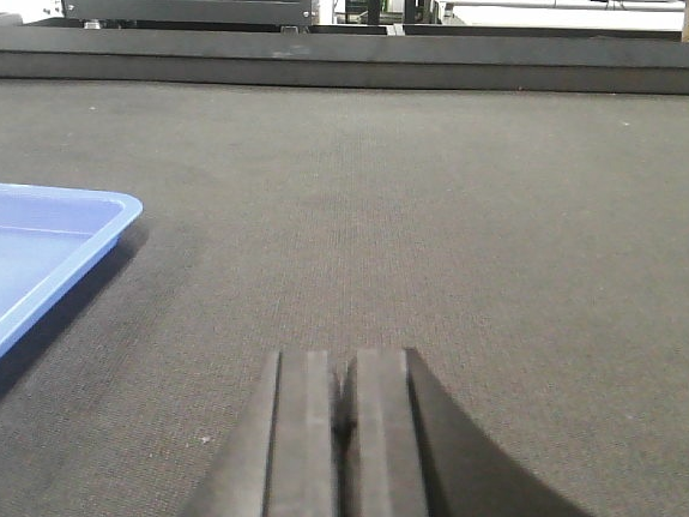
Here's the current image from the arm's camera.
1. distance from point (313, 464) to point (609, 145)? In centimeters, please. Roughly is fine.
73 cm
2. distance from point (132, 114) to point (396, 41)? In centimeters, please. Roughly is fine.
43 cm
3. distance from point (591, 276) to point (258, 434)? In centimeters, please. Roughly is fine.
40 cm
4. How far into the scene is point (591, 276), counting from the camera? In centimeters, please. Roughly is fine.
The depth is 44 cm.
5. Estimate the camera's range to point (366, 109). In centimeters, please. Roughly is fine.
Its depth is about 86 cm.
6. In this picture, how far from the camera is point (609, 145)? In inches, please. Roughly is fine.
It's 28 in away.
